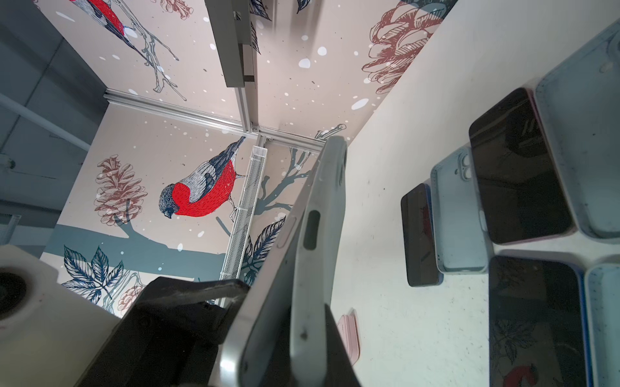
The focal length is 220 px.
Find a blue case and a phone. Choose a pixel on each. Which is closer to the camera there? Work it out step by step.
Blue case: pixel (463, 246), depth ≈ 27.2 cm
Phone: pixel (520, 188), depth ≈ 21.4 cm
Depths: 21.4 < 27.2
Closer to the camera: phone
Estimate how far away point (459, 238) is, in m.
0.281
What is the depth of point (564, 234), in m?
0.177
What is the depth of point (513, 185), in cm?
22.0
